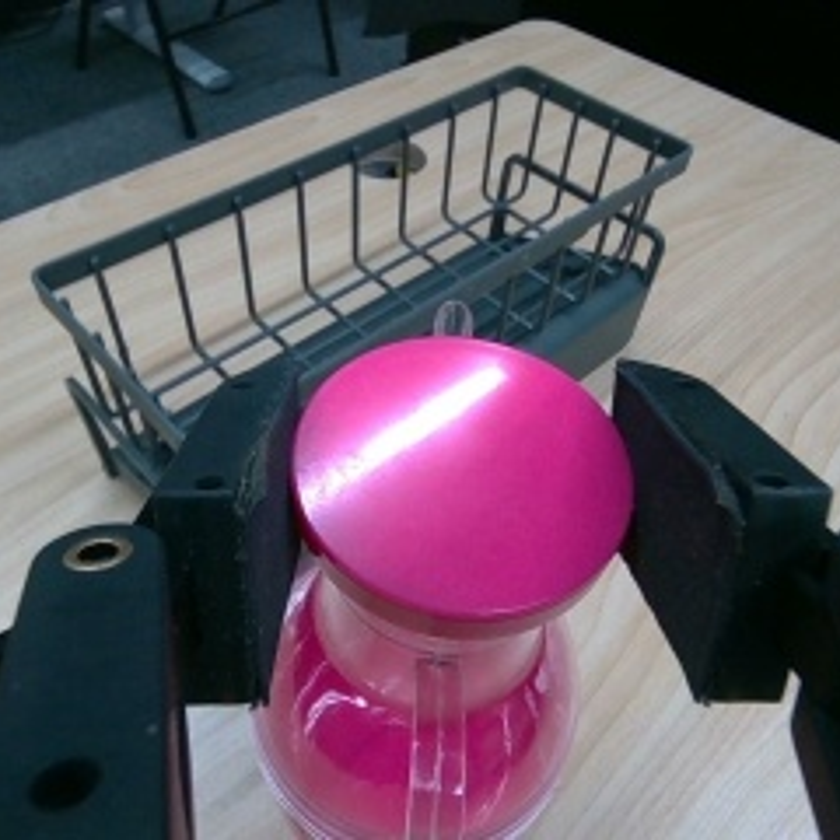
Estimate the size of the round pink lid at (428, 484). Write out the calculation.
Actual span ≈ 3.9 cm
Opposite edges: (295, 484), (631, 484)
Span in the image = 631 - 295 = 336 px
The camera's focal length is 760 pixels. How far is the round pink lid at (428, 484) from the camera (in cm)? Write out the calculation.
Depth = focal length · actual span / span in the image = 760 · 3.9 / 336 = 8.8 cm
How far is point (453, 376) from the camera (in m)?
0.10
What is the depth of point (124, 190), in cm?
44.2
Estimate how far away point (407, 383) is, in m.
0.09
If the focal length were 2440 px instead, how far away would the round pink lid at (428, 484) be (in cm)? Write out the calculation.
Depth = focal length · actual span / span in the image = 2440 · 3.9 / 336 = 28.3 cm
